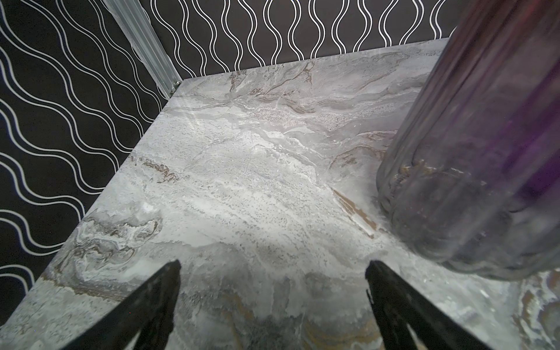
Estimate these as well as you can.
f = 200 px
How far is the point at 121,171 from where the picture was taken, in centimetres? 27.8 centimetres.
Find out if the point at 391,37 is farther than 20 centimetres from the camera Yes.
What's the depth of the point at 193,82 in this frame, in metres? 0.425 metres.
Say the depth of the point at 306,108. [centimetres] 28.3 centimetres.
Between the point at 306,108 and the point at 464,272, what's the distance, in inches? 8.9 inches.
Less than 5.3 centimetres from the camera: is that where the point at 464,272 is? No.
